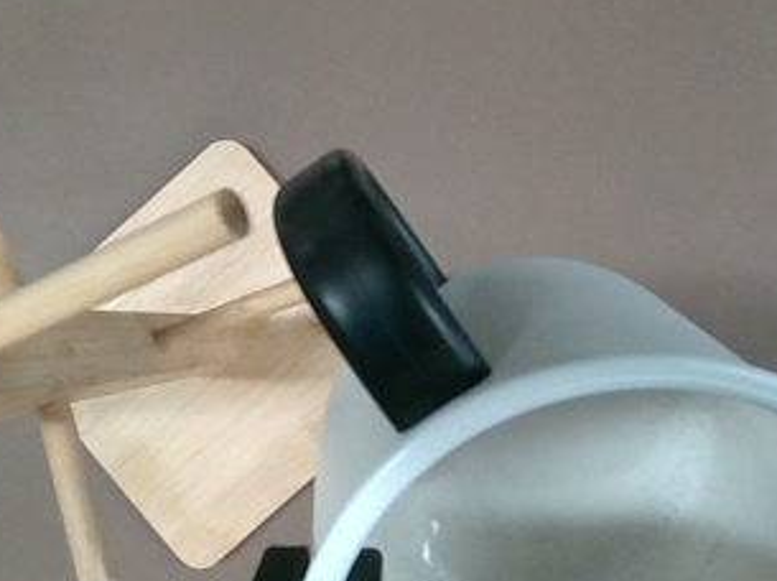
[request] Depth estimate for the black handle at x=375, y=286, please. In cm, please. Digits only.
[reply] 12.3
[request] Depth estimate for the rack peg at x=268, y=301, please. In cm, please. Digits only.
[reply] 46.3
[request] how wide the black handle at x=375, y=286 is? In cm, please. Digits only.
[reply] 1.6
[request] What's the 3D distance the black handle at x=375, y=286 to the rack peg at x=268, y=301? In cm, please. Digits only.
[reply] 34.4
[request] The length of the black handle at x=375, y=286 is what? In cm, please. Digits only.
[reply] 3.6
